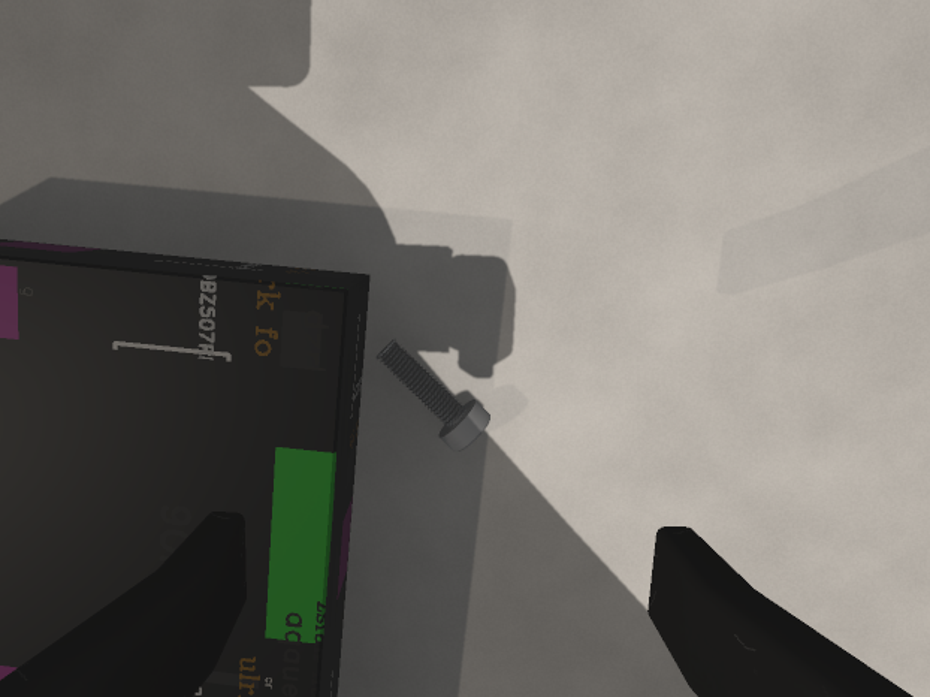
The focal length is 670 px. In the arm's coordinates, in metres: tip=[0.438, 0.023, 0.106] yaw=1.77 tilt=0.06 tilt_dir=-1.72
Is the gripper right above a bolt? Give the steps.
Bolt: pixel (437, 398)
Going straight down, the gripper lands at: (453, 394)
Error right in the image ≈ -0.005 m
Error up in the image ≈ 0.002 m
Image right, in the arm's axes = (cos(yaw), sin(yaw)) = (cos(1.77), sin(1.77)) = (-0.198, 0.980)
Image up, in the arm's axes = (-sin(yaw), cos(yaw)) = (-0.980, -0.198)
Move = error right * image right + error up * image up = -0.005 * (-0.198, 0.980) + 0.002 * (-0.980, -0.198) = (-0.001, -0.005) m
Goal = tip + move = (0.438, 0.023) + (-0.001, -0.005) = (0.437, 0.018) m
Distance to move = sqrt((-0.001)^2 + (-0.005)^2) = 0.005 m
Lined up (within 0.02 m)? 0.005 < 0.02, so yes
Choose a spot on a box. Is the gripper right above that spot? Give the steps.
Box: pixel (84, 449)
Going straight down, the gripper lands at: (453, 394)
Error right in the image ≈ -0.091 m
Error up in the image ≈ -0.007 m
Image right, in the arm's axes = (cos(yaw), sin(yaw)) = (cos(1.77), sin(1.77)) = (-0.198, 0.980)
Image up, in the arm's axes = (-sin(yaw), cos(yaw)) = (-0.980, -0.198)
Move = error right * image right + error up * image up = -0.091 * (-0.198, 0.980) + (-0.007) * (-0.980, -0.198) = (0.025, -0.088) m
Goal = tip + move = (0.438, 0.023) + (0.025, -0.088) = (0.463, -0.065) m
Distance to move = sqrt(0.025^2 + (-0.088)^2) = 0.091 m
Lined up (within 0.02 m)? 0.091 >= 0.02, so no
